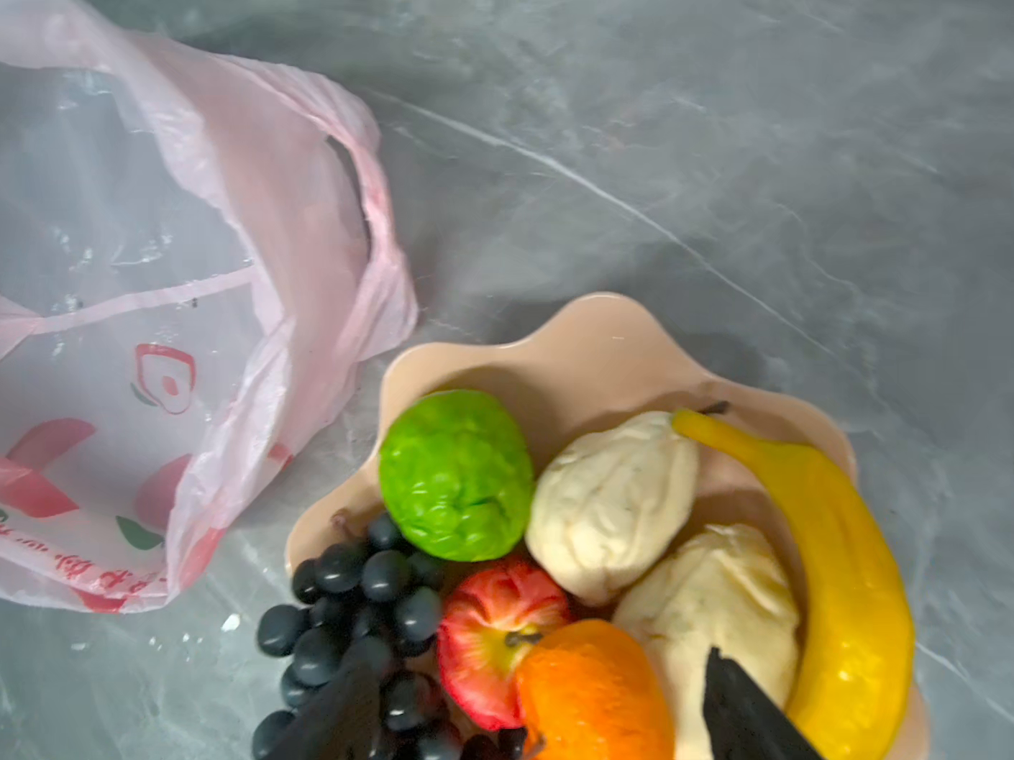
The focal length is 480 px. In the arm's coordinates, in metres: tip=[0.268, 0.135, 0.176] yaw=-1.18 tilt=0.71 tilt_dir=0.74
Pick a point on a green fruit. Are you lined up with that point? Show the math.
Green fruit: pixel (454, 454)
Where the gripper would land if lowered vertically: (605, 592)
Error right in the picture ~ -0.051 m
Error up in the picture ~ 0.051 m
Picture right, in the arm's axes = (cos(yaw), sin(yaw)) = (cos(-1.18), sin(-1.18)) = (0.381, -0.925)
Picture up, in the arm's axes = (-sin(yaw), cos(yaw)) = (0.925, 0.381)
Move = error right * picture right + error up * picture up = -0.051 * (0.381, -0.925) + 0.051 * (0.925, 0.381) = (0.028, 0.067) m
Goal = tip + move = (0.268, 0.135) + (0.028, 0.067) = (0.296, 0.202) m
Distance to move = sqrt(0.028**2 + 0.067**2) = 0.073 m
Lined up (within 0.02 m)? 0.073 >= 0.02, so no
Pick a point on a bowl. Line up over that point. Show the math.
Bowl: pixel (598, 367)
Where the gripper would land if lowered vertically: (605, 592)
Error right in the picture ~ -0.001 m
Error up in the picture ~ 0.091 m
Picture right, in the arm's axes = (cos(yaw), sin(yaw)) = (cos(-1.18), sin(-1.18)) = (0.381, -0.925)
Picture up, in the arm's axes = (-sin(yaw), cos(yaw)) = (0.925, 0.381)
Move = error right * picture right + error up * picture up = -0.001 * (0.381, -0.925) + 0.091 * (0.925, 0.381) = (0.084, 0.036) m
Goal = tip + move = (0.268, 0.135) + (0.084, 0.036) = (0.352, 0.171) m
Distance to move = sqrt(0.084**2 + 0.036**2) = 0.091 m
Lined up before the move (within 0.02 m)? 0.091 >= 0.02, so no
